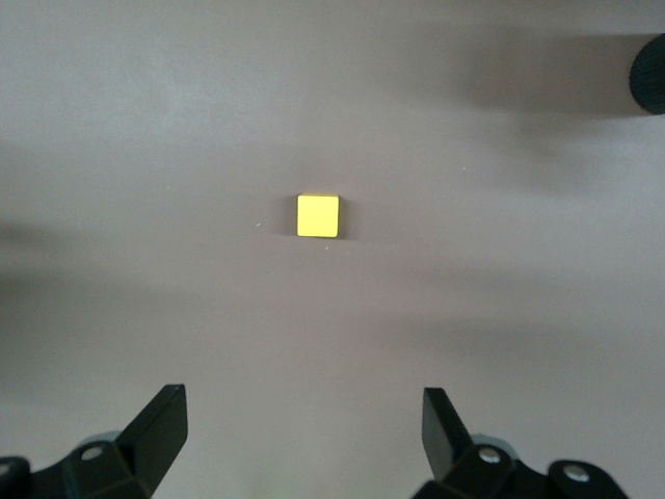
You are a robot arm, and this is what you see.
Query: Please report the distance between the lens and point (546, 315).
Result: 56.1 centimeters.
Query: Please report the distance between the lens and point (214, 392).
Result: 59.5 centimeters.
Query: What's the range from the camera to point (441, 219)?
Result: 53.9 centimeters.
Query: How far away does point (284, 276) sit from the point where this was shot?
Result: 55.8 centimeters.
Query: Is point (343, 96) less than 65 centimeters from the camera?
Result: Yes.
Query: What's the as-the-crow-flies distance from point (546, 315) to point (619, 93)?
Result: 30.2 centimeters.
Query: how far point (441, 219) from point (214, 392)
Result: 41.2 centimeters.
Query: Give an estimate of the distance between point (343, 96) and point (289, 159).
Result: 10.6 centimeters.
